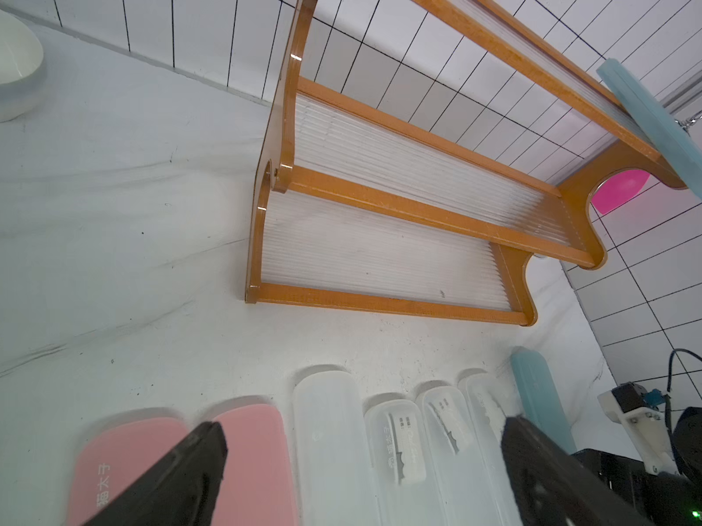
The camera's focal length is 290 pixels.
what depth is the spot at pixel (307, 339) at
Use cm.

Roughly 35.4 centimeters from the viewpoint.

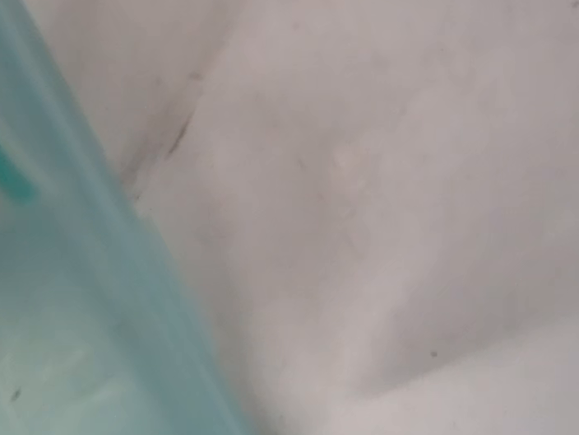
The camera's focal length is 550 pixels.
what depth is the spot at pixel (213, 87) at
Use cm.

Roughly 8.8 centimeters from the viewpoint.

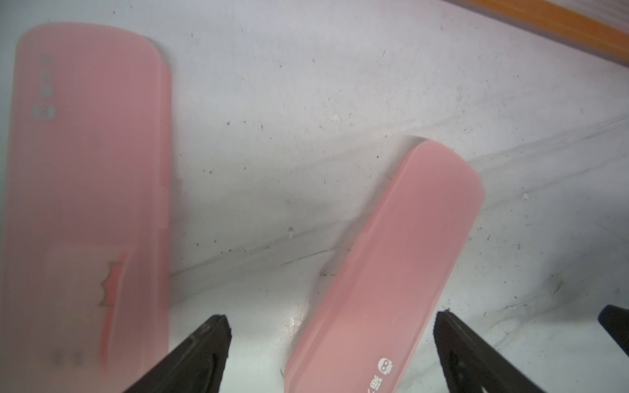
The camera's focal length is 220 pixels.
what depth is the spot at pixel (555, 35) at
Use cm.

Roughly 22.9 centimeters from the viewpoint.

